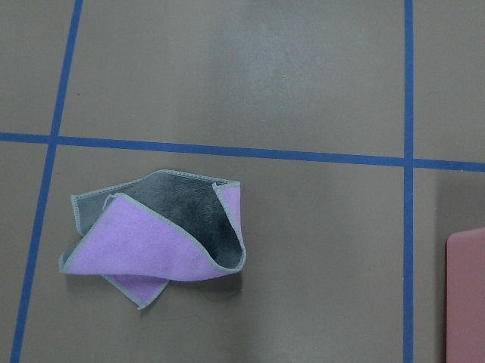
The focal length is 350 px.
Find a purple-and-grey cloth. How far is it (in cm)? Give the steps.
Position in the image: (157, 228)
Opposite edges: (59, 266), (240, 213)
Apparent size = √((240 - 59)² + (266 - 213)²) = 189 px
Actual size ≈ 18.7 cm
Depth = focal length × actual size / apparent size = 350 × 18.7 / 189 = 34.6 cm
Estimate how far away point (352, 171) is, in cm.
38.6
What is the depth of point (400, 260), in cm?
36.8
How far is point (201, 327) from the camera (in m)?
0.364
